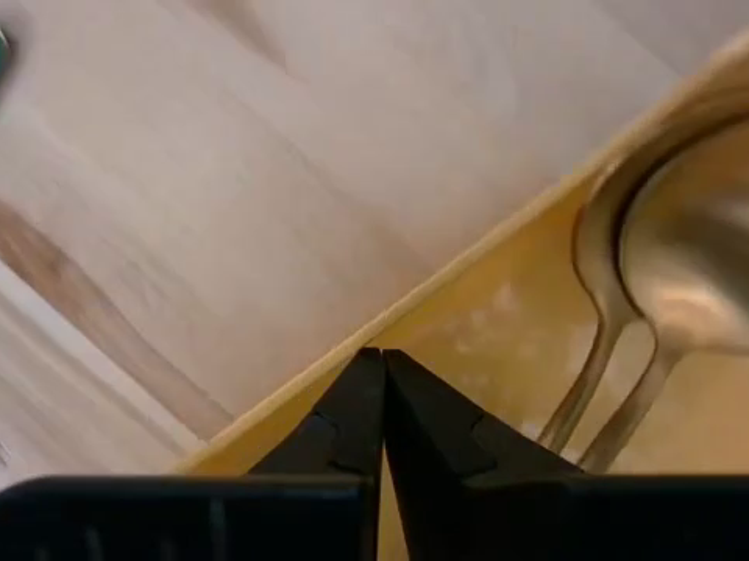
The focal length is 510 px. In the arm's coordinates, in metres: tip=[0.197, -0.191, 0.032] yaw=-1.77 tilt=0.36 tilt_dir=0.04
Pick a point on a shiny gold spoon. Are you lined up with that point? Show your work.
Shiny gold spoon: at (729, 225)
Going straight down, the gripper lands at: (385, 346)
Offset right in the image: about 0.089 m
Offset up in the image: about 0.033 m
Image right, in the arm's axes = (cos(yaw), sin(yaw)) = (cos(-1.77), sin(-1.77)) = (-0.198, -0.980)
Image up, in the arm's axes = (-sin(yaw), cos(yaw)) = (0.980, -0.198)
Move = offset right * image right + offset up * image up = 0.089 * (-0.198, -0.980) + 0.033 * (0.980, -0.198) = (0.015, -0.094) m
Target = tip + move = (0.197, -0.191) + (0.015, -0.094) = (0.212, -0.285) m
Distance to move = sqrt(0.015^2 + (-0.094)^2) = 0.095 m
Lined up (within 0.02 m)? 0.095 >= 0.02, so no
